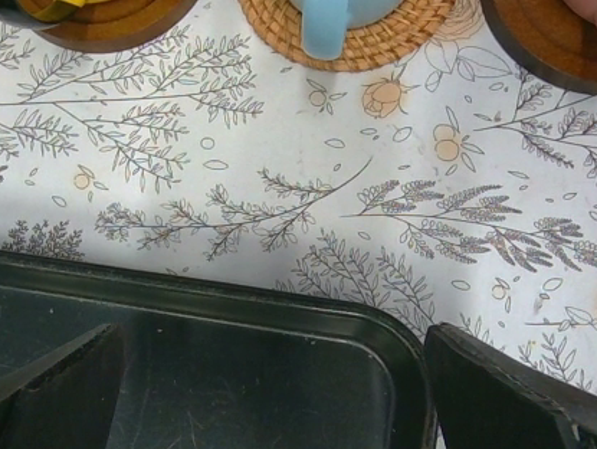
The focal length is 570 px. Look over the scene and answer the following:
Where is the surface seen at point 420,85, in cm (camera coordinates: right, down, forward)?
(5.6, -6.3, 26.7)

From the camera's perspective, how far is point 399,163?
0.26 metres

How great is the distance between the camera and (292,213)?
10.11 inches

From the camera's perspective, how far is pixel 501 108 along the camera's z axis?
0.26m

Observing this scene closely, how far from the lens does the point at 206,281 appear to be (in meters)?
0.23

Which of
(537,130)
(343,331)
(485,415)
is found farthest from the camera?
(537,130)

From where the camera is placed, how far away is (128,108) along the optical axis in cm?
26.9

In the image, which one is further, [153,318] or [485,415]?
[153,318]

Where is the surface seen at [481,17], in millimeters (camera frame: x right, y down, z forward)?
(85, -96, 272)

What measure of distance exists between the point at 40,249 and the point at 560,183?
23.8 cm

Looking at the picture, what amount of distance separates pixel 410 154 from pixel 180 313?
4.95 inches

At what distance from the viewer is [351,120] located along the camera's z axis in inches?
10.41

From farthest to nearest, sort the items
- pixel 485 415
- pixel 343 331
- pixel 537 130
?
pixel 537 130 > pixel 343 331 > pixel 485 415

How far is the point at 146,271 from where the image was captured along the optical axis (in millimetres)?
254

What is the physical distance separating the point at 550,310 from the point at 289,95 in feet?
0.49

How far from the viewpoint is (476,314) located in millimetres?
245

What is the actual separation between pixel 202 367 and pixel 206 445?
0.03 m

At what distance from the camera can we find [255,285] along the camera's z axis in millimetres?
251

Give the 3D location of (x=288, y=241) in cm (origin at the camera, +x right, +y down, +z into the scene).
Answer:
(-0.5, 0.8, 25.4)

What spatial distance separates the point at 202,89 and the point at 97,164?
0.199 feet

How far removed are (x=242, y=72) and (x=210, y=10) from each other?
0.04m

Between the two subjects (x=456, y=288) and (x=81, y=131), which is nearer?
(x=456, y=288)

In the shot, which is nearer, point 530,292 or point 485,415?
point 485,415
